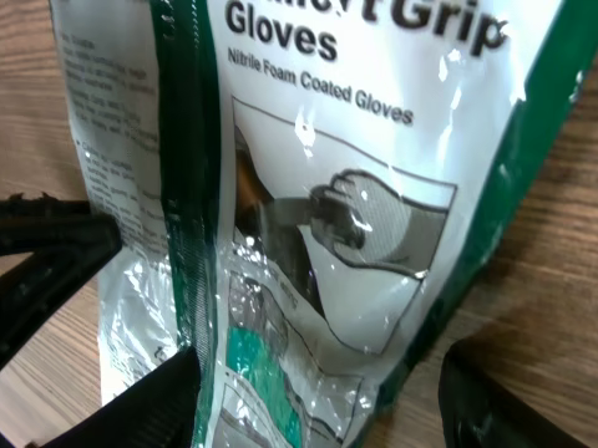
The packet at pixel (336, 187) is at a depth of 7 cm.
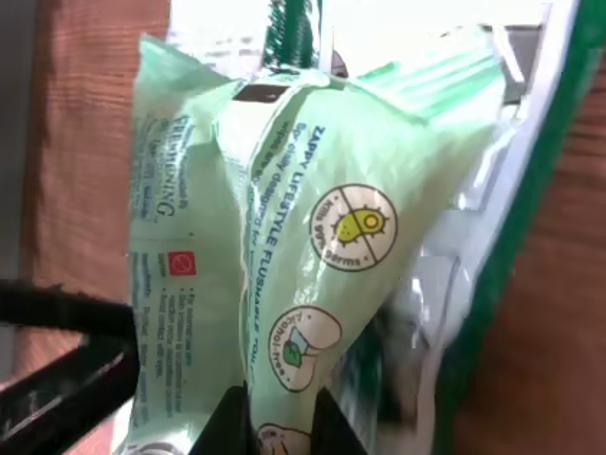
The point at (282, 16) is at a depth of 12 cm.
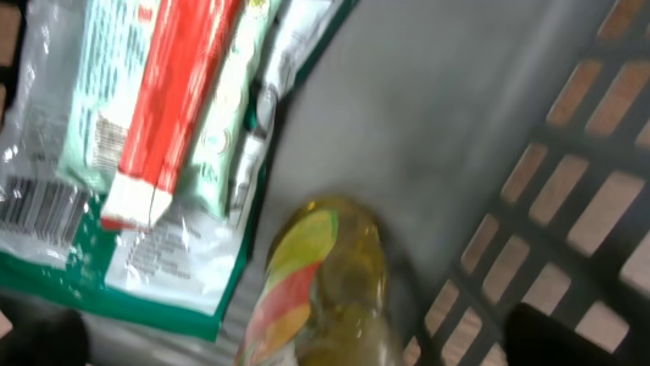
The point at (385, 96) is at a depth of 19 cm.
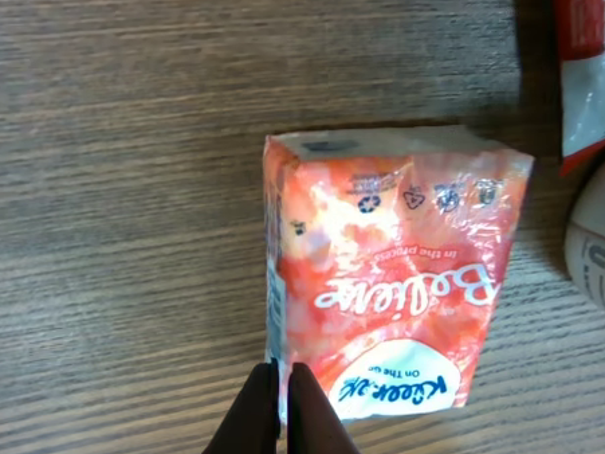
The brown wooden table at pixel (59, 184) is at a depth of 10 cm.
